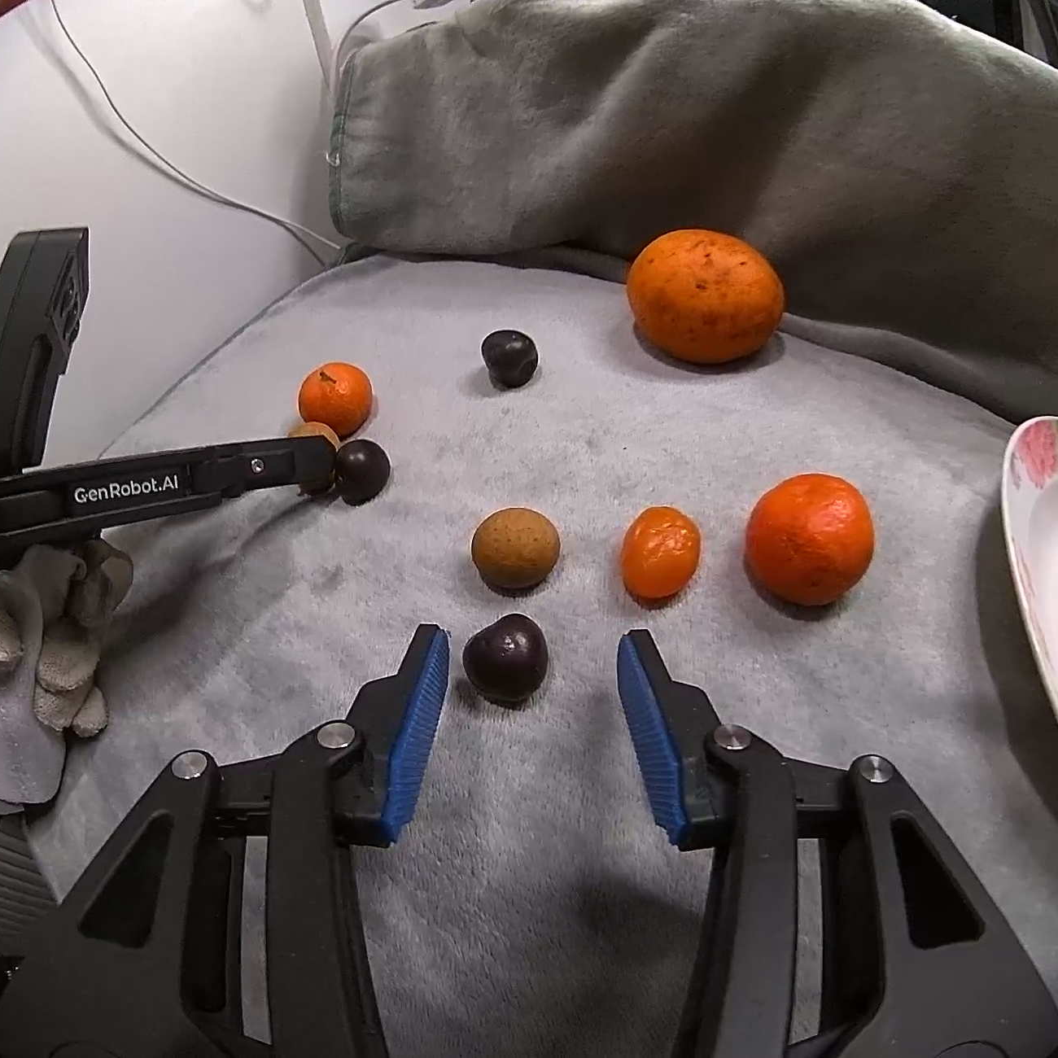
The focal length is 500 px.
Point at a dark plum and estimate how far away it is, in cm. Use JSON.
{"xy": [505, 657], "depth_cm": 12.7}
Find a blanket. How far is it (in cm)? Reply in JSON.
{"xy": [605, 439], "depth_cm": 19.4}
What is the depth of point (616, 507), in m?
0.172
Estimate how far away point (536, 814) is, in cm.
11.1
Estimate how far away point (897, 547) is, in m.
0.140
